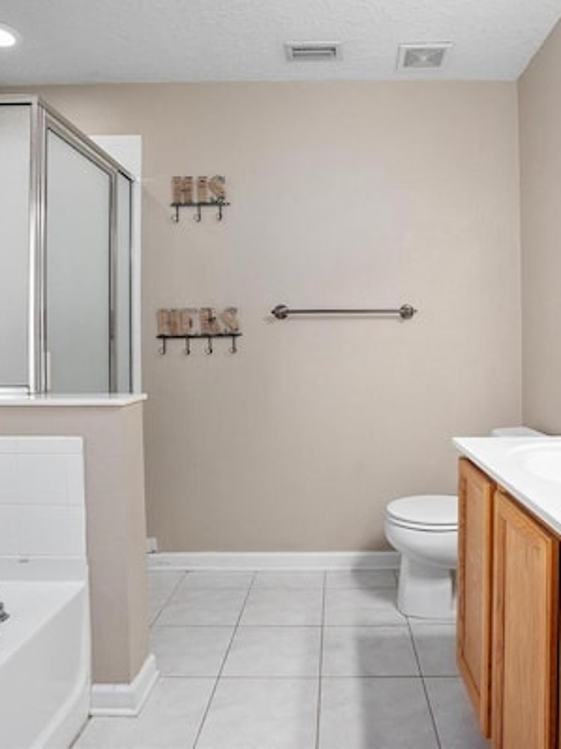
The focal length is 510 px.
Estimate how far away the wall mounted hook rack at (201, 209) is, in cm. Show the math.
Opposite edges: (169, 207), (230, 204)
True span ≈ 30.7 cm
Span in the image = √((230 − 169)² + (207 − 204)²) = 61 px
Depth = focal length × true span ÷ span in the image = 510 × 30.7 ÷ 61 = 256.7 cm
